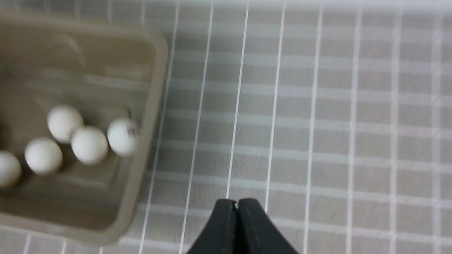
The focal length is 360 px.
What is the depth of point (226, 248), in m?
0.085
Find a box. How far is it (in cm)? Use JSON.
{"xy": [153, 103], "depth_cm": 38.4}
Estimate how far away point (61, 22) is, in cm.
39.3
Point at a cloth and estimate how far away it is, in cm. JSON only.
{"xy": [319, 123], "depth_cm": 46.1}
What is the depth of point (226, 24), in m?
0.506
